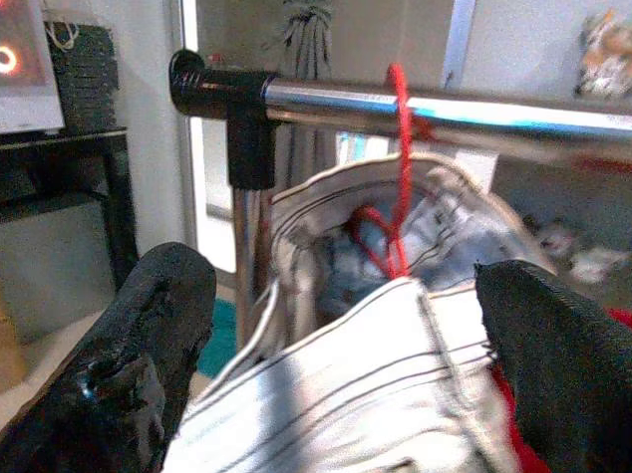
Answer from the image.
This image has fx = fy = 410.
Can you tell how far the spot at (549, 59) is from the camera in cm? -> about 92.8 cm
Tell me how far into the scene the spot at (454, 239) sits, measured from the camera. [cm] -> about 23.7 cm
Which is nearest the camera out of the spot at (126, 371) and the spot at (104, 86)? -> the spot at (126, 371)
